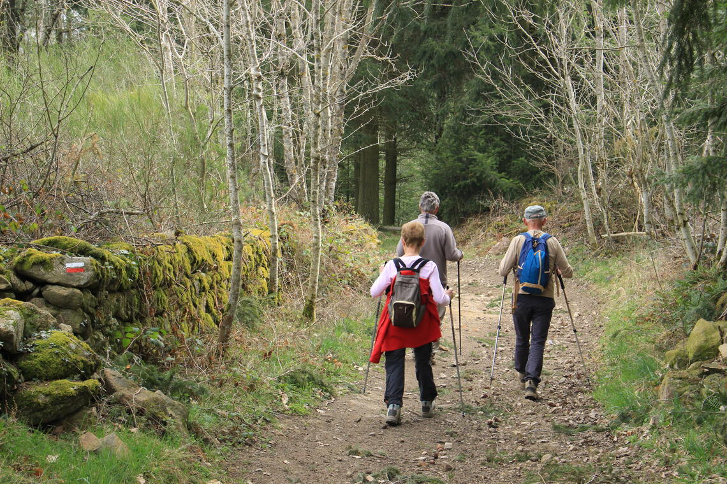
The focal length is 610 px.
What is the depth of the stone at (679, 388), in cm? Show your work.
Edge pixels: (658, 393), (700, 379)
Real size ≈ 40.6 cm
Size in the image = √((700 − 658)² + (393 − 379)²) = 44 px
Depth = focal length × real size / size in the image = 610 × 40.6 / 44 = 562.9 cm
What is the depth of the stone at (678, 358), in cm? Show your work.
Edge pixels: (663, 358), (688, 358)
Real size ≈ 24.9 cm
Size in the image = 688 − 663 = 25 px
Depth = focal length × real size / size in the image = 610 × 24.9 / 25 = 607.6 cm
